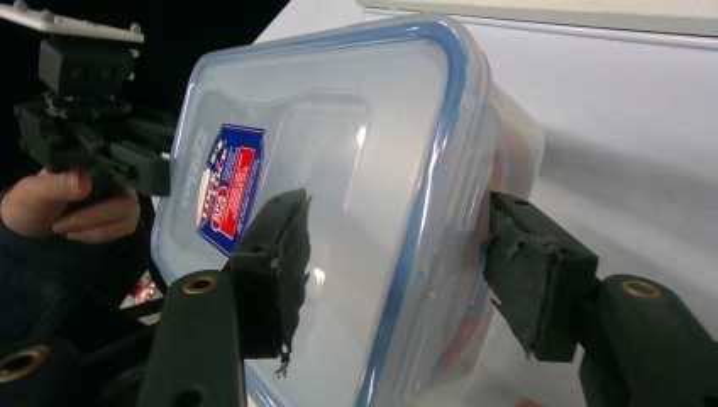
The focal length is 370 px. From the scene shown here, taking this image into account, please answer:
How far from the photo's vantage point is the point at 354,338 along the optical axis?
0.289 feet

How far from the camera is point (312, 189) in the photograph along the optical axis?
0.389 ft

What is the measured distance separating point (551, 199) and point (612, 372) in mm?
108

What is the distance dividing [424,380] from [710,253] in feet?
0.343

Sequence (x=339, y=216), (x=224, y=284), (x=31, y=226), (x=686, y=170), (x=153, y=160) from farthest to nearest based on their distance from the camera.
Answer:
(x=31, y=226) → (x=153, y=160) → (x=686, y=170) → (x=339, y=216) → (x=224, y=284)

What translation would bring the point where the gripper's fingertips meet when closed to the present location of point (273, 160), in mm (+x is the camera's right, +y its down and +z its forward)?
(-44, -24, 40)

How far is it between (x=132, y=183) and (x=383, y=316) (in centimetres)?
20.1

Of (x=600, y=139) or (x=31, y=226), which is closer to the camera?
(x=600, y=139)

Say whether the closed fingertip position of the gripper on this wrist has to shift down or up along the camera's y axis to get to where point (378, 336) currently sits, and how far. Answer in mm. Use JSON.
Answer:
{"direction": "down", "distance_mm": 24}

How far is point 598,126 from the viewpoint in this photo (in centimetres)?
15.9

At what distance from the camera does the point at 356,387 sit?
85 mm

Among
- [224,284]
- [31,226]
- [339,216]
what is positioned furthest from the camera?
[31,226]

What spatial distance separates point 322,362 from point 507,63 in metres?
0.190

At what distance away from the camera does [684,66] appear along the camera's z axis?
15.0 centimetres

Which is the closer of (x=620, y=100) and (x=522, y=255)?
(x=522, y=255)

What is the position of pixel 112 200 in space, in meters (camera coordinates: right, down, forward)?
(-0.195, -0.002, 0.291)

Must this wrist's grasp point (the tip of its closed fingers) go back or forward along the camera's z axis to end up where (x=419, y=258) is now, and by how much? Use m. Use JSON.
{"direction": "back", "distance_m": 0.032}

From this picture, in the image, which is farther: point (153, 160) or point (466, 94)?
point (153, 160)

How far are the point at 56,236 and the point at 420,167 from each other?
339mm

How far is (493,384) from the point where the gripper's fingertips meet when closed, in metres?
0.077

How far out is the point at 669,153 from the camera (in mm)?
138

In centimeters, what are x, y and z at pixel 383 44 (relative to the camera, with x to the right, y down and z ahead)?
(0.7, -4.3, 10.0)

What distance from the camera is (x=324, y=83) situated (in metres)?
0.128

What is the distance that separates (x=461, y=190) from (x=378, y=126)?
0.090 feet

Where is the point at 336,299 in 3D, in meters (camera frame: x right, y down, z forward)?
(-0.006, 0.025, 0.095)

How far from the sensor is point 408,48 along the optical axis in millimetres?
92

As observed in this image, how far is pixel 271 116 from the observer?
0.163 meters
